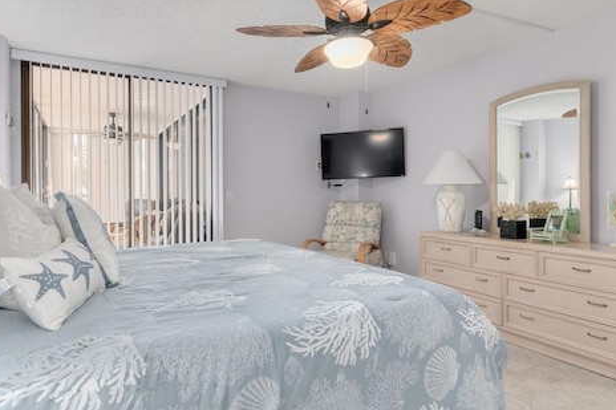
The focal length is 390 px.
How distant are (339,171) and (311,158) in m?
0.44

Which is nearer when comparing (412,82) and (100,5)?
(100,5)

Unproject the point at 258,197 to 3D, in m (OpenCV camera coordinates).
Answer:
(-0.64, -0.10, 4.88)

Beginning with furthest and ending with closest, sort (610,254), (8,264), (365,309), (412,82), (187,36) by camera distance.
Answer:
(412,82) → (187,36) → (610,254) → (365,309) → (8,264)

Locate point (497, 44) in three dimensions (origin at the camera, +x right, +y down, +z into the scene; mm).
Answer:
(1674, -1437, 3581)

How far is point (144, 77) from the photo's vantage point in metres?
4.05

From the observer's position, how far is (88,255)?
1.53 metres

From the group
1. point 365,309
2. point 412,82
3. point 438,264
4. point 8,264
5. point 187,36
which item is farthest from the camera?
point 412,82

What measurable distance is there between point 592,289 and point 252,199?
11.1 feet

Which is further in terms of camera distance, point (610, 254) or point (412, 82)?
point (412, 82)

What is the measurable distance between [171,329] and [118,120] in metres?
3.56

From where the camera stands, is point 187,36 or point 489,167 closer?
point 187,36

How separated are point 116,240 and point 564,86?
4.32 meters

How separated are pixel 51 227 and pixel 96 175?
274 centimetres

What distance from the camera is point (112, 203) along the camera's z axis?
13.1ft

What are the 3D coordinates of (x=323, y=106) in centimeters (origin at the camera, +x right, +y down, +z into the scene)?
(19, -135, 535)

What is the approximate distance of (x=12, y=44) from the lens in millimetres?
3251

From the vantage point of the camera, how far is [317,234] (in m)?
5.37

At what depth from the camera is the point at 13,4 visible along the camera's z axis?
2553mm

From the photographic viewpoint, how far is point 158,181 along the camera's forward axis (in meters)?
4.27

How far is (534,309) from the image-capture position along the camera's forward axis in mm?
3023

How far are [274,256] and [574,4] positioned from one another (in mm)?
2743

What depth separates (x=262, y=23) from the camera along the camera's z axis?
2.99 meters
